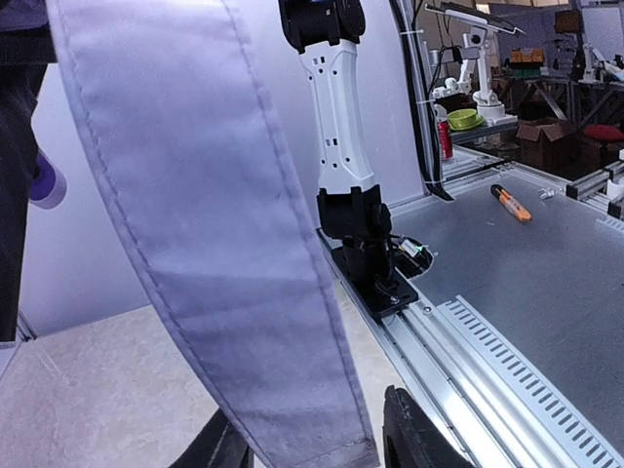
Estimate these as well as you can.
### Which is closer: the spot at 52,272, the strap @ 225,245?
The strap @ 225,245.

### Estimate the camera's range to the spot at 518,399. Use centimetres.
About 26.7cm.

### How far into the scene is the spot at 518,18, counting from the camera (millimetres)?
About 2512mm.

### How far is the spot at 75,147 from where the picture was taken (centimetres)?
About 52.4cm.

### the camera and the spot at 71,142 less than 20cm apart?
Nope.

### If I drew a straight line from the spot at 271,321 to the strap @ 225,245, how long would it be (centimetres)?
About 1.8cm.

